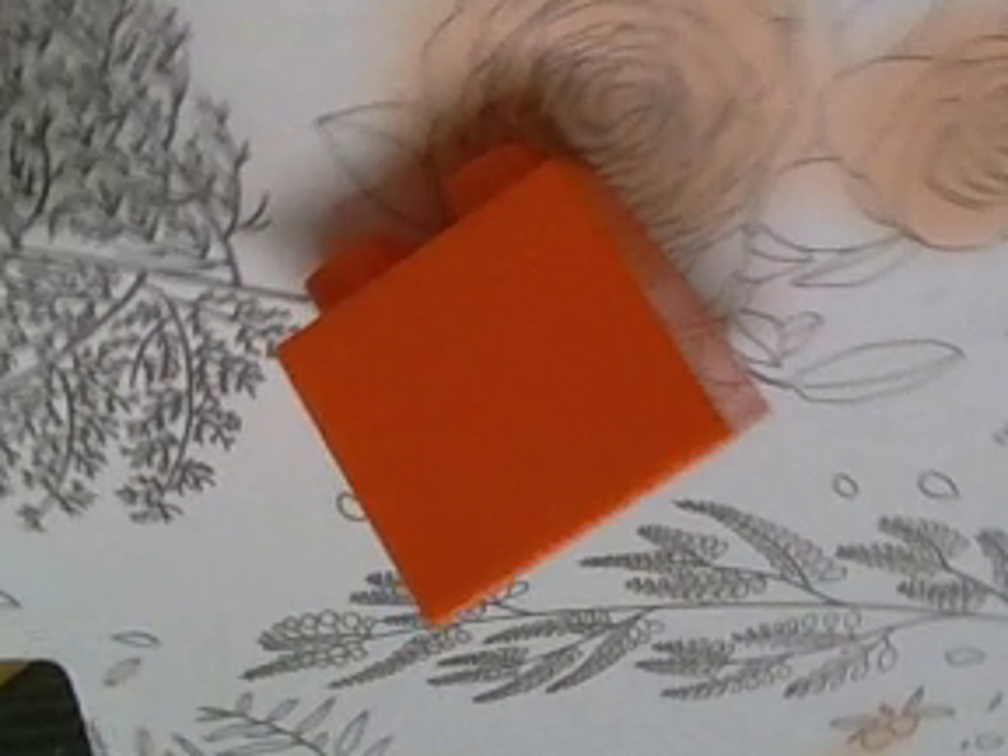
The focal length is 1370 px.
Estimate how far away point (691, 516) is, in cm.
16.4
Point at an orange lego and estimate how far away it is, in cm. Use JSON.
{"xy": [505, 376], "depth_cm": 11.7}
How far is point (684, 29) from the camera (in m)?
0.128
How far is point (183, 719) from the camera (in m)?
0.162
